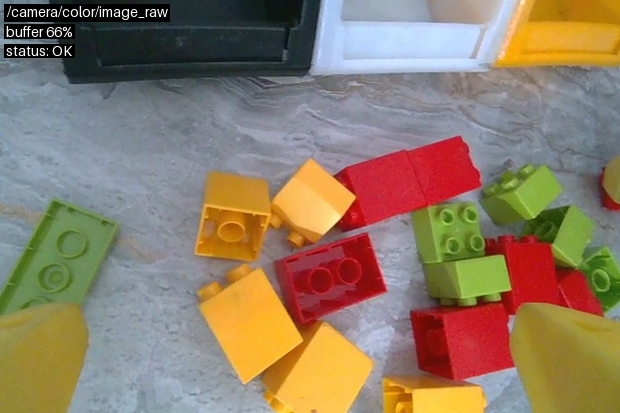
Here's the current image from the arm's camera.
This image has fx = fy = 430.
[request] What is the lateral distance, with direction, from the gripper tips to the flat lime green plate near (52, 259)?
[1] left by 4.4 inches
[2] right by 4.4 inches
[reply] 1
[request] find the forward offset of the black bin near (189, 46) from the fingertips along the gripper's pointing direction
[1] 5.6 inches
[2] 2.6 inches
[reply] 1
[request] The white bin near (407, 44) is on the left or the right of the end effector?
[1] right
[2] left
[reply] 1
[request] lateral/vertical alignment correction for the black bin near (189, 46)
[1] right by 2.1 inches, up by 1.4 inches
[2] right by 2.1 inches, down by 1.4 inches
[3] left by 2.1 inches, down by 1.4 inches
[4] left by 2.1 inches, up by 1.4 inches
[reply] 4
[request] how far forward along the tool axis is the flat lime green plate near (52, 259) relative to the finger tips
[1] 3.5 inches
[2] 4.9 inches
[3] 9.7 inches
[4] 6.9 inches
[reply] 1
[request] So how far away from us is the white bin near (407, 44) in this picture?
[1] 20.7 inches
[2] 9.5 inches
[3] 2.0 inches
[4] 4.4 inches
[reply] 2
